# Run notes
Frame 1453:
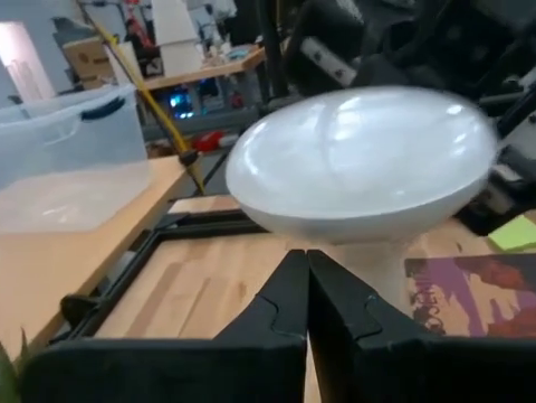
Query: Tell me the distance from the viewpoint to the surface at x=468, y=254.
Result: 0.504 metres
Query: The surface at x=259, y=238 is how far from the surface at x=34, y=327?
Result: 0.378 metres
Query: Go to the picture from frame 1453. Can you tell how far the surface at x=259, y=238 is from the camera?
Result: 0.675 metres
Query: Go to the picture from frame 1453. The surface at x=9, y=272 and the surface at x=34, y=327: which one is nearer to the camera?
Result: The surface at x=34, y=327
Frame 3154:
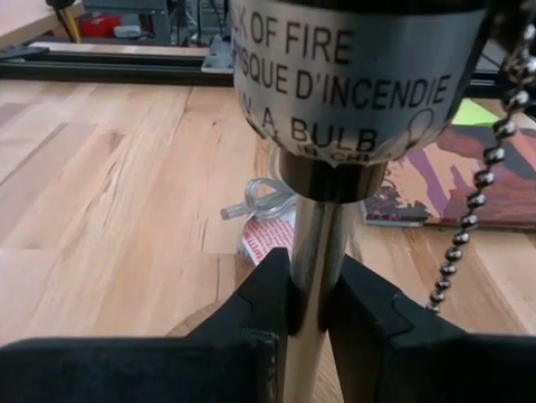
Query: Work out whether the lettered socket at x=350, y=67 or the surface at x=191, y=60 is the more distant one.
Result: The surface at x=191, y=60
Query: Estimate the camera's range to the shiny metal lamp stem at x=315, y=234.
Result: 0.077 metres
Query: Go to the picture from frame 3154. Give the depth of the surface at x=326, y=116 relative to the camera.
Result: 0.060 metres
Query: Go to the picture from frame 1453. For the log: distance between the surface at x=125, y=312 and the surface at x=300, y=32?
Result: 0.488 metres
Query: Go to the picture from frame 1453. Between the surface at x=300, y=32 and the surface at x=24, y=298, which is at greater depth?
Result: The surface at x=24, y=298
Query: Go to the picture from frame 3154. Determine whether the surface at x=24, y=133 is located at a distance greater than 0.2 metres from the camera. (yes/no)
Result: Yes
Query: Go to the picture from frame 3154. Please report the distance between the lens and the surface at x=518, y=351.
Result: 0.035 metres
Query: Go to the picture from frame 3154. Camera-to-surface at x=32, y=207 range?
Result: 0.287 metres
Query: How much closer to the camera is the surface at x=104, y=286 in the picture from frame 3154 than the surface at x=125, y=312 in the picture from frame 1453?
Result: 0.325 metres
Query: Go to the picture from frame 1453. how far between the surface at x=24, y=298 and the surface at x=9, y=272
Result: 0.134 metres
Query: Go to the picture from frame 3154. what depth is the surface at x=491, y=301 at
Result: 0.232 metres
